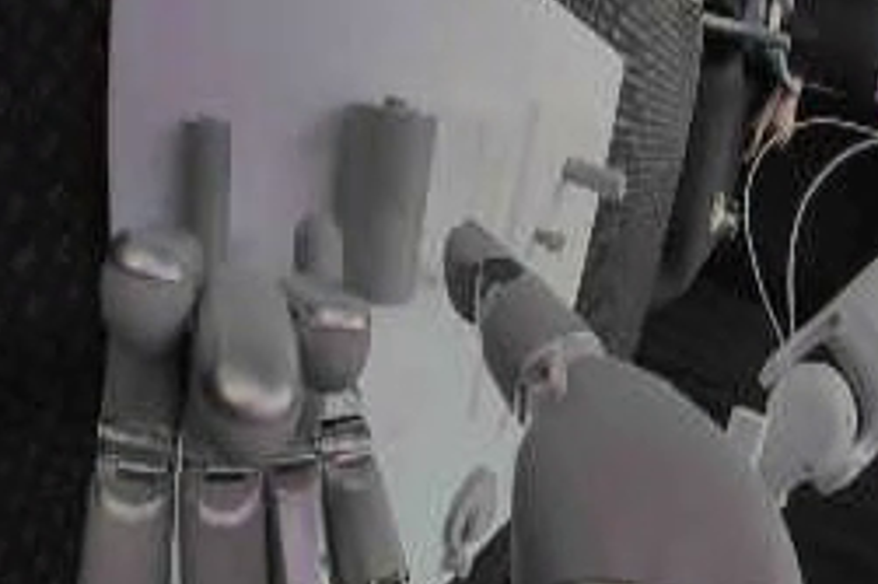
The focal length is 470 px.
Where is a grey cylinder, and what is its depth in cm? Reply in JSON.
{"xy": [383, 148], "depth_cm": 17.1}
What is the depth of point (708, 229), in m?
1.339
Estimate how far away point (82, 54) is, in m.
0.103
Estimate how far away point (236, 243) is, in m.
0.156
